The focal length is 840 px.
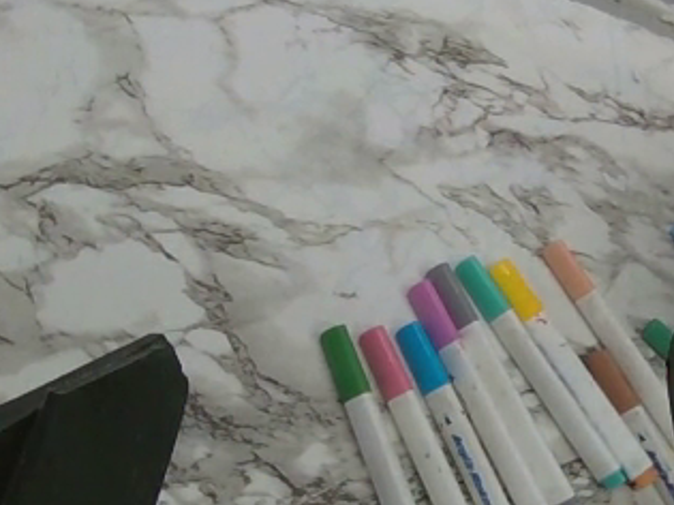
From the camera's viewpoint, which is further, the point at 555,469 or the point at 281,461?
the point at 555,469

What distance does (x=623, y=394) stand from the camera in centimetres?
38.0

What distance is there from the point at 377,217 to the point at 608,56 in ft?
0.686

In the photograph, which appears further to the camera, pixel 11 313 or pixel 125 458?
pixel 11 313

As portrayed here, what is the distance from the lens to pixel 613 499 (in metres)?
0.364

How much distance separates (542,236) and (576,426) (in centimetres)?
10.0

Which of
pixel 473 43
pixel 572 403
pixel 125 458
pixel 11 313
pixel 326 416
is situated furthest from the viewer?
pixel 473 43

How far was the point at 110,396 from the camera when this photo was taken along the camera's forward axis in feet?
0.411

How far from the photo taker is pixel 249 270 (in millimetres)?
355

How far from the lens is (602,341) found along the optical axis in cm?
39.8

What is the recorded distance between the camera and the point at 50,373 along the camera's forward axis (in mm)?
313

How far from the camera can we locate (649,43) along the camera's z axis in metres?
0.513

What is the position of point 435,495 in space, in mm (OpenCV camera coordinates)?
(39, 96, 331)

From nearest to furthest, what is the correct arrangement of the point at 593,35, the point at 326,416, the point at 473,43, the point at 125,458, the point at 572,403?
the point at 125,458, the point at 326,416, the point at 572,403, the point at 473,43, the point at 593,35

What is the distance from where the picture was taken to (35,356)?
1.031ft

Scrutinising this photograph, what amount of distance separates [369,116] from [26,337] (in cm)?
18.4

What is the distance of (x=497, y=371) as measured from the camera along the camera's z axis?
360mm

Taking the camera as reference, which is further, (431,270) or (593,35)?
(593,35)

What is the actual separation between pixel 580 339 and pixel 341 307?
0.401 ft

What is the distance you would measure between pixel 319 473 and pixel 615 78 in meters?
0.302

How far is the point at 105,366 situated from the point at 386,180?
0.280 meters

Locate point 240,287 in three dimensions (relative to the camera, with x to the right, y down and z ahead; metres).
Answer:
(-0.038, 0.014, 0.350)

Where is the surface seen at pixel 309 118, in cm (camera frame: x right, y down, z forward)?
(-1.2, -6.2, 39.8)
